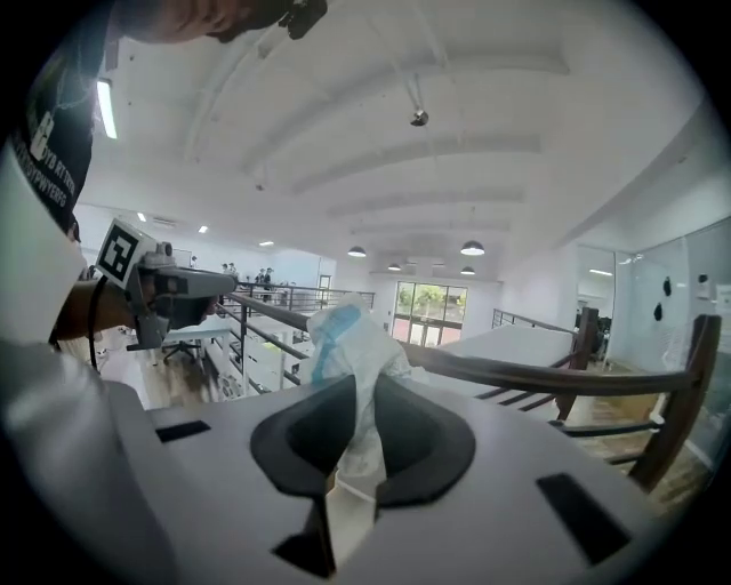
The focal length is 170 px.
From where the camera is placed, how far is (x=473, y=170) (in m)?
2.817

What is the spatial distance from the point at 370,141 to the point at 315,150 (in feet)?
3.929

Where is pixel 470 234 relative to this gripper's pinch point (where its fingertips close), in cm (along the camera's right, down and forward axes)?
(358.6, -199.8, 523.9)

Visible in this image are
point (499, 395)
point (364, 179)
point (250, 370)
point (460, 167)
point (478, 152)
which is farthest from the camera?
point (364, 179)

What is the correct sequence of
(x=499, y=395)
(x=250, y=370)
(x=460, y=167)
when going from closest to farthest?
1. (x=250, y=370)
2. (x=499, y=395)
3. (x=460, y=167)

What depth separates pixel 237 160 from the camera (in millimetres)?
2916

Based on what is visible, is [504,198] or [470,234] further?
[470,234]

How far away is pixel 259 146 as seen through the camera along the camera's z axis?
2.610 meters

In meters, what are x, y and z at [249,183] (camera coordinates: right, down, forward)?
(-3.263, -2.970, 3.770)

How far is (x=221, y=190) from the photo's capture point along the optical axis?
380.5 cm

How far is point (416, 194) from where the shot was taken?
169.21 inches

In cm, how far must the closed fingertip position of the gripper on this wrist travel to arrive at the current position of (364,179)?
476.1

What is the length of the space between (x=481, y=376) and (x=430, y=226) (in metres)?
5.875

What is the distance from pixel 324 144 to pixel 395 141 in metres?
1.397

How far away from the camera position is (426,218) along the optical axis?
5323 mm

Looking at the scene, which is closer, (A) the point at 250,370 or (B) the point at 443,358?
(B) the point at 443,358

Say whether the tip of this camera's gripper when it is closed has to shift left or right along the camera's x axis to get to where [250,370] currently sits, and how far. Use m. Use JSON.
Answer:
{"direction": "left", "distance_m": 0.731}

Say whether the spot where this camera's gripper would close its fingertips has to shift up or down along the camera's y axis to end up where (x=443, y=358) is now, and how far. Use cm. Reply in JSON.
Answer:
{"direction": "down", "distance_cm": 17.3}

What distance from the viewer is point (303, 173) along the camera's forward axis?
3.799 meters

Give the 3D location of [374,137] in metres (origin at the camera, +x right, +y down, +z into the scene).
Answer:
(0.123, -2.826, 2.567)

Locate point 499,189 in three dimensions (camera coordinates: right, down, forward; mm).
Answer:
(3094, -2374, 3097)

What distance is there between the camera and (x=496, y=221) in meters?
4.377

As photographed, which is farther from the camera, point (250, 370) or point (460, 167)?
point (460, 167)

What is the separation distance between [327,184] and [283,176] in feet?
3.998

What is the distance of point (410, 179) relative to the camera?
3.671m

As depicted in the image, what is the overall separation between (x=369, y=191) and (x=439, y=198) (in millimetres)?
1907

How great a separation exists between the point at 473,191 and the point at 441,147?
1.644 m
